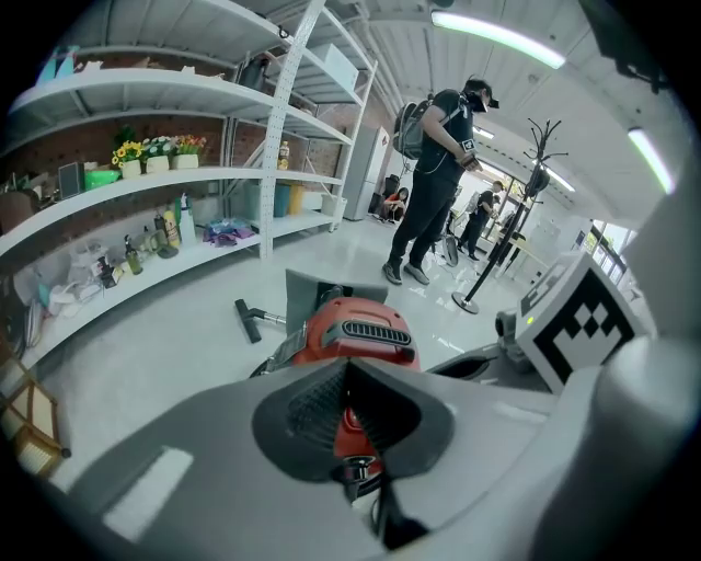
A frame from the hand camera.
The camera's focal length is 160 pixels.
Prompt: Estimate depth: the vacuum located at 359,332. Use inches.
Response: 8.2 in

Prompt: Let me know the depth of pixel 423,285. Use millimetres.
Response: 1368 mm

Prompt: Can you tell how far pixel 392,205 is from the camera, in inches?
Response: 113.2 in

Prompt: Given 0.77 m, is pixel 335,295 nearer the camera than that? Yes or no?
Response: yes

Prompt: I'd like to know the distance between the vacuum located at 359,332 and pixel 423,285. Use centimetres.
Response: 132.0 cm

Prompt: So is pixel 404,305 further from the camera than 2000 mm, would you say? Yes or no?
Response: no

